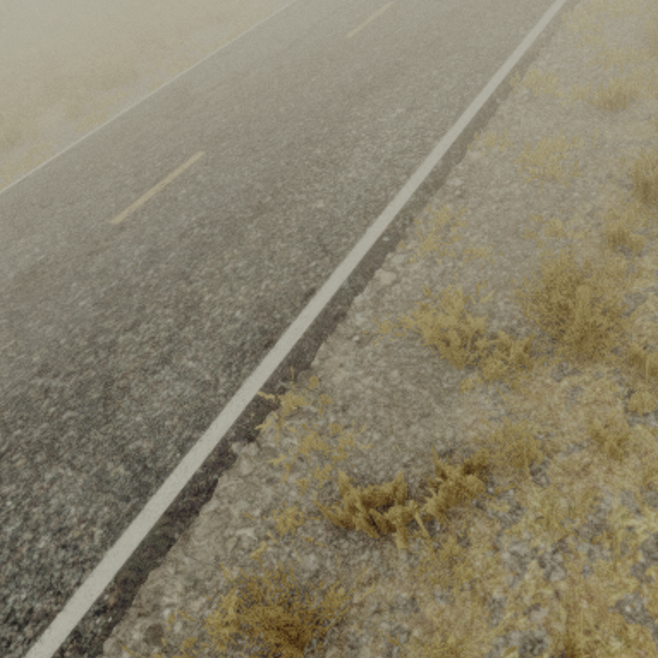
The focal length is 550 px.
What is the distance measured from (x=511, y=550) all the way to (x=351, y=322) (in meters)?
2.56

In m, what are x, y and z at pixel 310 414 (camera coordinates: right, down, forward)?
(-0.12, 0.71, 4.71)

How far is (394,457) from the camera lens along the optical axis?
163 inches

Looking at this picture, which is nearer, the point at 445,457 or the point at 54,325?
the point at 445,457

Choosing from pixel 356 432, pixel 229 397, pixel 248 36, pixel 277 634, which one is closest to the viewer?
pixel 277 634

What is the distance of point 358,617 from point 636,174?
4.56 metres

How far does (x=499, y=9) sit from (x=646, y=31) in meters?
2.78

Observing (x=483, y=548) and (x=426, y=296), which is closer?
(x=483, y=548)

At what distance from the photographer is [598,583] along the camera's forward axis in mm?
3093

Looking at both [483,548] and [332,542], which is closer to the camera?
[483,548]

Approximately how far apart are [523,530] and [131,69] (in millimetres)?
13326

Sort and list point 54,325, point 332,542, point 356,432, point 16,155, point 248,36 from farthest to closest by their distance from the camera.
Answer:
point 248,36 > point 16,155 > point 54,325 > point 356,432 > point 332,542

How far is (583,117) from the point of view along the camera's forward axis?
6491 mm

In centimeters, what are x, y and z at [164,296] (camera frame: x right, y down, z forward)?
(-169, -36, 617)

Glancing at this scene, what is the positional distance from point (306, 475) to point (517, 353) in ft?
6.22

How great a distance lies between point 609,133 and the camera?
240 inches

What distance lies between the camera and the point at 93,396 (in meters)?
5.42

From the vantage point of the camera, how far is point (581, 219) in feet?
17.2

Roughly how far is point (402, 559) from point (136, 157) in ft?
25.3

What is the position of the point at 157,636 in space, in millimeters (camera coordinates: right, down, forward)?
(-1069, 1984, 3881)

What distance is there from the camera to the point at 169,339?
5663mm

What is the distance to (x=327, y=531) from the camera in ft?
12.9

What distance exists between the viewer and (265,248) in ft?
20.5
